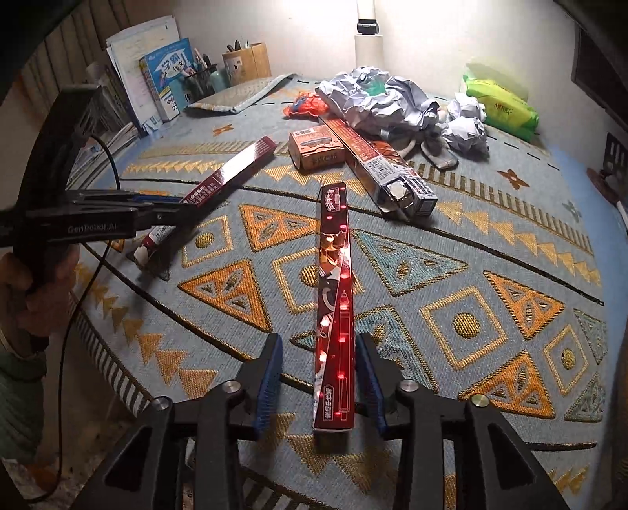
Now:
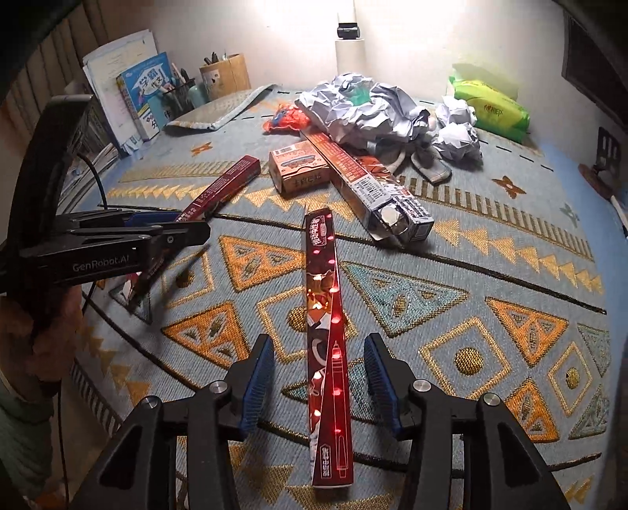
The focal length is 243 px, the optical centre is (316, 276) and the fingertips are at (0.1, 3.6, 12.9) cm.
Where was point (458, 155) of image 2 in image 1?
[465, 146]
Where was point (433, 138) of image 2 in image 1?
[443, 130]
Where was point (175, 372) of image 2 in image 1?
[189, 323]
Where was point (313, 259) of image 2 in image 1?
[326, 224]
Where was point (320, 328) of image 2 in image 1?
[331, 278]
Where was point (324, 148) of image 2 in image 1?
[340, 132]
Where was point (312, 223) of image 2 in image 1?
[327, 193]
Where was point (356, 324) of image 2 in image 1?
[363, 282]
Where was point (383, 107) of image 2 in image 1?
[396, 98]
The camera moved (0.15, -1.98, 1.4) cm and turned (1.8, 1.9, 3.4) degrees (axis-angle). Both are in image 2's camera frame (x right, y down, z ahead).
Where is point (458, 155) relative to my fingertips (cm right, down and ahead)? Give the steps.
In image 1: (465, 146)
Lens distortion: too large to triangulate
Depth by eye ≈ 19.4 cm
Right of the camera ≈ 14.5 cm
Down from the camera ≈ -12.4 cm
Offset = (right, down, depth) − fingertips = (14.5, -12.4, 19.4) − (0.1, 3.6, 12.9) = (14.4, -16.0, 6.5) cm
Would the fingertips close on that exact spot? no
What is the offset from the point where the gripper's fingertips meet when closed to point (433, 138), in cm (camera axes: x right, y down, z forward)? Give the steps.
In image 1: (443, 130)
Lens distortion: too large to triangulate
Depth by eye ≈ 20.1 cm
Right of the camera ≈ 12.2 cm
Down from the camera ≈ -14.4 cm
Offset = (right, down, depth) − fingertips = (12.2, -14.4, 20.1) − (0.1, 3.6, 12.9) = (12.1, -18.0, 7.2) cm
Would the fingertips close on that exact spot? no
